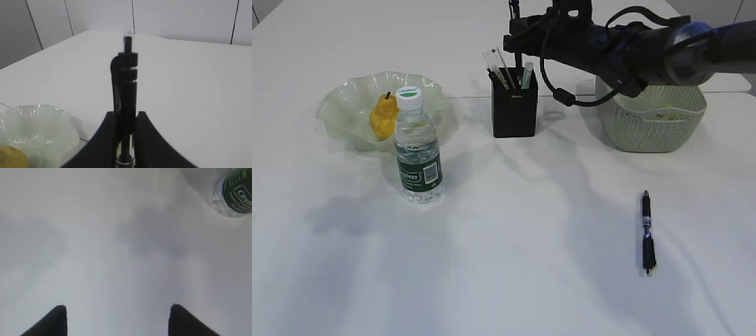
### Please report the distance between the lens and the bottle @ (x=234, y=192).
0.248 m

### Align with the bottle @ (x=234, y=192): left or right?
right

